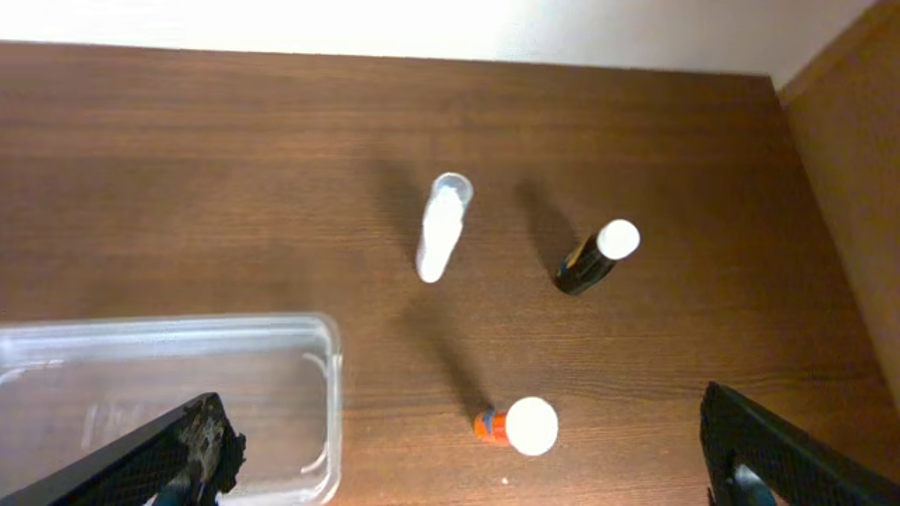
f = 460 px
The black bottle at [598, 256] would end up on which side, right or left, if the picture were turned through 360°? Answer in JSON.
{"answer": "right"}

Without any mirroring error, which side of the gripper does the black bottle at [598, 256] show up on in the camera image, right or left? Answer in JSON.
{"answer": "right"}

